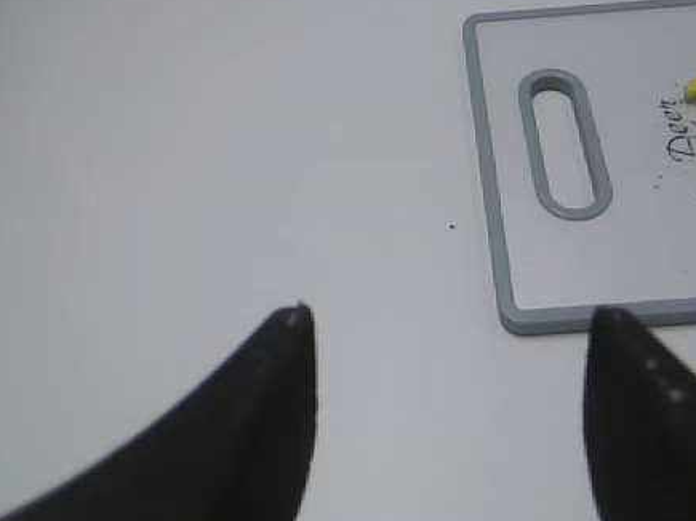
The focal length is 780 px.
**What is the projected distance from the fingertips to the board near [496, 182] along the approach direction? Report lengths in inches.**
Along where the gripper points, the separation between its tips and the board near [496, 182] is 11.2 inches.

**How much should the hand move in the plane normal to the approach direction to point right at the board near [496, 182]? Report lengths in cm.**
The in-plane displacement from the gripper axis to the board near [496, 182] amounts to 2.8 centimetres right and 8.6 centimetres down.

